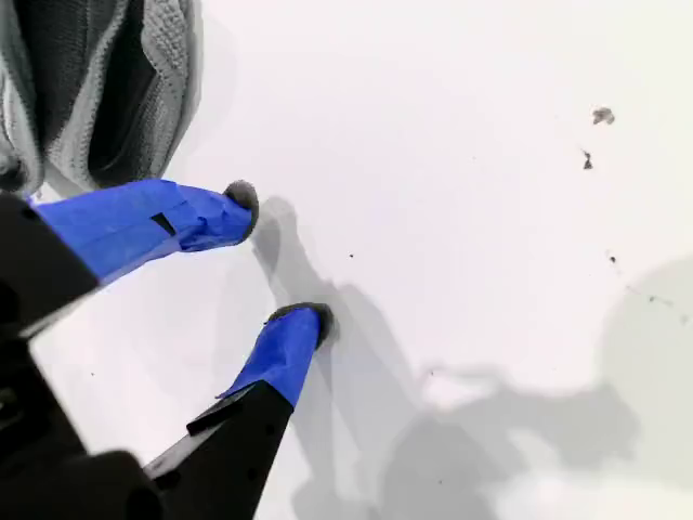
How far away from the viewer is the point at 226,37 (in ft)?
0.439

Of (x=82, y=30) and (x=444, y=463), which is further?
(x=82, y=30)

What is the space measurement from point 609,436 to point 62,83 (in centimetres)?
18.5

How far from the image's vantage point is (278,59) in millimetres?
125

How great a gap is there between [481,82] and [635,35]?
0.027 metres

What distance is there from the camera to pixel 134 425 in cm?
18.4

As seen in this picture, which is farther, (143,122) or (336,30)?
(143,122)

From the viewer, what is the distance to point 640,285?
0.087 meters

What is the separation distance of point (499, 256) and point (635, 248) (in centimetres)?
2.4

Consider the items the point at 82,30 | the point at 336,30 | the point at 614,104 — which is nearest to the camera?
the point at 614,104

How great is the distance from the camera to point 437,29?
10.1 cm

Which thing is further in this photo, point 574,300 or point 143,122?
point 143,122

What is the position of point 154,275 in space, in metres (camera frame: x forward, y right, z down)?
(0.165, -0.066, 0.005)

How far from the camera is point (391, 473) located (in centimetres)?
12.4

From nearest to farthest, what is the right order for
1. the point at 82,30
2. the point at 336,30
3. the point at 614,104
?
the point at 614,104 < the point at 336,30 < the point at 82,30

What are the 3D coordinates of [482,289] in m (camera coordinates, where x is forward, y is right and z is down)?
(0.103, 0.028, 0.006)

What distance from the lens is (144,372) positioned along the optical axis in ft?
0.576

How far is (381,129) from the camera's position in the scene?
4.37 inches

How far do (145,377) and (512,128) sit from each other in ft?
0.487

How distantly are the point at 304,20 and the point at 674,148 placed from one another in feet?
0.278

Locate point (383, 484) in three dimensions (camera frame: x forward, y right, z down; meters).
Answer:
(0.126, 0.008, 0.058)

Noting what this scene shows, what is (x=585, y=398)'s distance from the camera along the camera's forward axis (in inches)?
3.76

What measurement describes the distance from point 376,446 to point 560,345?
0.179 feet
